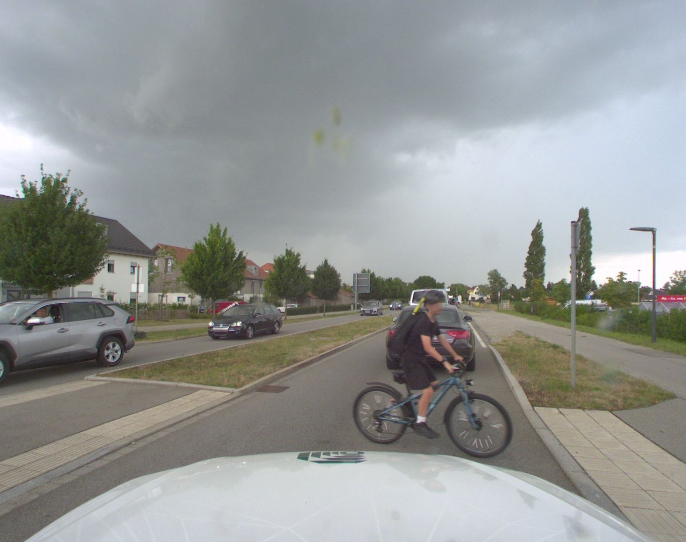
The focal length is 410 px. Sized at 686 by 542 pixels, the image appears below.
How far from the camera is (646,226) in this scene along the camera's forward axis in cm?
1467

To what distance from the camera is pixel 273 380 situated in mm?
7784

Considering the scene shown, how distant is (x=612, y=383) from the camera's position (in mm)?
6772

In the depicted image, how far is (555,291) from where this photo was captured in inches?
1835

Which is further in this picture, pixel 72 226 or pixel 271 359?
pixel 72 226

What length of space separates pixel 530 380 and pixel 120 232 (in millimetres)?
43219

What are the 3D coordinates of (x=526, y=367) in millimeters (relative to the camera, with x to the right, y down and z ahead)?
(3582, 1902, 8169)

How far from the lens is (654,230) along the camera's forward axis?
577 inches

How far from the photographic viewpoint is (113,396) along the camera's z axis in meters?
6.17

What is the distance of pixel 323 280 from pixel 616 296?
29.3 m

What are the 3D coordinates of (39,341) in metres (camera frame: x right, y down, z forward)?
(-6.03, 1.39, 7.73)

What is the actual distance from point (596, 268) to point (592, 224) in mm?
7238

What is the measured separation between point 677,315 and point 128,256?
40.8m

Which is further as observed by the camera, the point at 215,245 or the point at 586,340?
the point at 215,245

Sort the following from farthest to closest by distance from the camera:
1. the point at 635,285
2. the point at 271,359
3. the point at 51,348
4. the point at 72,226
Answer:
the point at 635,285, the point at 72,226, the point at 271,359, the point at 51,348

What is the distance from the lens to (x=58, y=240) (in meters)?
15.2

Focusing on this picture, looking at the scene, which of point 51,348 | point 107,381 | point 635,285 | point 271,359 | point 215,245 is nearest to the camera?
point 107,381

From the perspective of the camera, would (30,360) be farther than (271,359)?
No

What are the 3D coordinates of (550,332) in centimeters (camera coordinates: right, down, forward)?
(957, 289, 1941)

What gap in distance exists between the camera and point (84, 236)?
636 inches

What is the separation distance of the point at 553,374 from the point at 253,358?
6.55 metres

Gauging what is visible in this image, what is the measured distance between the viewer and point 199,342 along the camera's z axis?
15.2 meters

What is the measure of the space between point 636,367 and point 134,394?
9.96 meters
